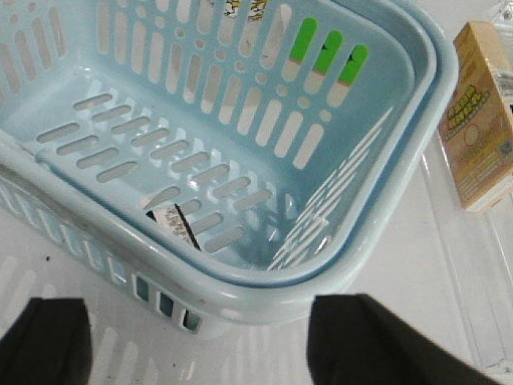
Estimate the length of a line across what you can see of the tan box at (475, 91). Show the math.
Actual size ≈ 17.2 cm
Edges: (475, 21), (475, 210)
Apparent size = 210 − 21 = 189 px
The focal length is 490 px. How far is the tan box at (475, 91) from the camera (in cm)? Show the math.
Depth = focal length × actual size / apparent size = 490 × 17.2 / 189 = 44.6 cm
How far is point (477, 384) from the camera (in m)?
0.077
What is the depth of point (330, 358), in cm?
9.6
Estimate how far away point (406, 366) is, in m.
0.084
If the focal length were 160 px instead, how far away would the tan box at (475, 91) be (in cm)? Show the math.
Depth = focal length × actual size / apparent size = 160 × 17.2 / 189 = 14.6 cm
